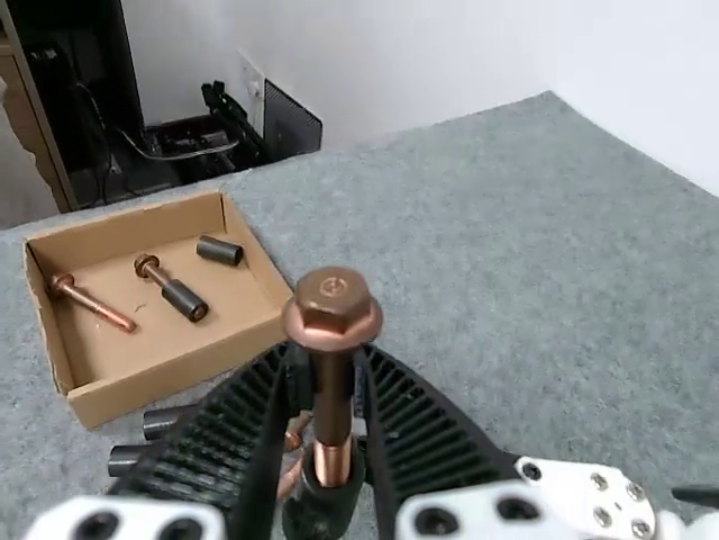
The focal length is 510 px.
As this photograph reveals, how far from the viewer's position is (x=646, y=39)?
0.61 m

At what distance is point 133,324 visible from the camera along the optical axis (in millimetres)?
403

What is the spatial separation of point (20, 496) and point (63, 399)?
68 mm

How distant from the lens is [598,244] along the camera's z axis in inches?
19.11

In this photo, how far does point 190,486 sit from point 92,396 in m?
0.27

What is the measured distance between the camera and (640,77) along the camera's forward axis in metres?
0.63

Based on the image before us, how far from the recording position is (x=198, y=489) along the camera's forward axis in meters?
0.08

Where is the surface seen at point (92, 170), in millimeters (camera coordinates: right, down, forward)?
(-834, -304, 1690)

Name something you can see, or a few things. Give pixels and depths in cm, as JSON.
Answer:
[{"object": "upright bolt", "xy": [331, 305], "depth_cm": 11.1}, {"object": "white wall", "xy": [449, 57], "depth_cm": 90.4}]

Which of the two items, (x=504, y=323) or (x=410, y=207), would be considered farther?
(x=410, y=207)

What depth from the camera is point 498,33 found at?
2.620 ft

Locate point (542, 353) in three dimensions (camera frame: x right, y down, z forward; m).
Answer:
(0.150, 0.070, 0.392)

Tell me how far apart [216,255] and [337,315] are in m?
0.35

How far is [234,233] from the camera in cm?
46.6

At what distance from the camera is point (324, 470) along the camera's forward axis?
0.15m

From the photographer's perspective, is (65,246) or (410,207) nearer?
(65,246)

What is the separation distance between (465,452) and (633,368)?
35.5 centimetres
